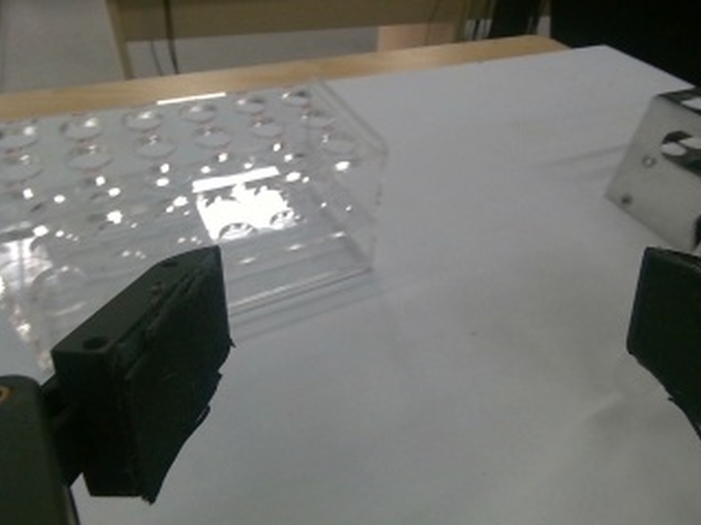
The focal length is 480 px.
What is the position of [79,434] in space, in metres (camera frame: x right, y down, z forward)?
(-0.036, 0.023, 0.065)

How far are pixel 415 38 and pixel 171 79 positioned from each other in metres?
1.606

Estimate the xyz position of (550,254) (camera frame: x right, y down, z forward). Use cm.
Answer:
(11.7, -0.4, 27.1)

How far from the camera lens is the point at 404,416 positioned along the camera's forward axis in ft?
0.631

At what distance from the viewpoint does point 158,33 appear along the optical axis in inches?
53.39

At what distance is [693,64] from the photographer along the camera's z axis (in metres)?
0.984

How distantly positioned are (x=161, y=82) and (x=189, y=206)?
0.319m

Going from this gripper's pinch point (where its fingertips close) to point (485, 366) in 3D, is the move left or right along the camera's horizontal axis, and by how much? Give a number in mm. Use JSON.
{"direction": "right", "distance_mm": 45}

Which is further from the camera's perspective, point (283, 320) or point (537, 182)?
point (537, 182)

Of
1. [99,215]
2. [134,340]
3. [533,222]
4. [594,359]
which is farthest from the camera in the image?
[533,222]

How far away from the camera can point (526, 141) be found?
37.1 cm

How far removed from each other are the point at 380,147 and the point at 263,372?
0.358 ft

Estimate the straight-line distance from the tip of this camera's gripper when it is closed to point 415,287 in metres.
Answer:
0.137

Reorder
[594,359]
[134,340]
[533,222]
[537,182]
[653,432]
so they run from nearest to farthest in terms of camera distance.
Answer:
[134,340], [653,432], [594,359], [533,222], [537,182]

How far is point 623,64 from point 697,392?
557mm

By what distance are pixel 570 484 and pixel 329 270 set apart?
0.472 ft

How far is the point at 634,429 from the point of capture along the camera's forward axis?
0.628 ft

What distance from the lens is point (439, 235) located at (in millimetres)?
278

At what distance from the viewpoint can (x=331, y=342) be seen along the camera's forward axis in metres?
0.218

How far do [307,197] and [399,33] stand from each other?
208.4 cm

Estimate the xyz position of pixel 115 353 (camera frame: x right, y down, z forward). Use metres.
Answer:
(-0.031, 0.012, 0.064)

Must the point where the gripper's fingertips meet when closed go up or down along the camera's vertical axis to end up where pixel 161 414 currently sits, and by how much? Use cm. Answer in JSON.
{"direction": "down", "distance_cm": 2.0}

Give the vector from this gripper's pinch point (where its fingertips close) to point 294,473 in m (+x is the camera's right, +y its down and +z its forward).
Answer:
(-0.037, 0.075, 0.063)

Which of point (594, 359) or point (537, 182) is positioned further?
point (537, 182)

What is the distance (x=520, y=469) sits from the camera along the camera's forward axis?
0.178 metres

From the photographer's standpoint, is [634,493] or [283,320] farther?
[283,320]

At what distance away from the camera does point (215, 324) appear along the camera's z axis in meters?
0.090
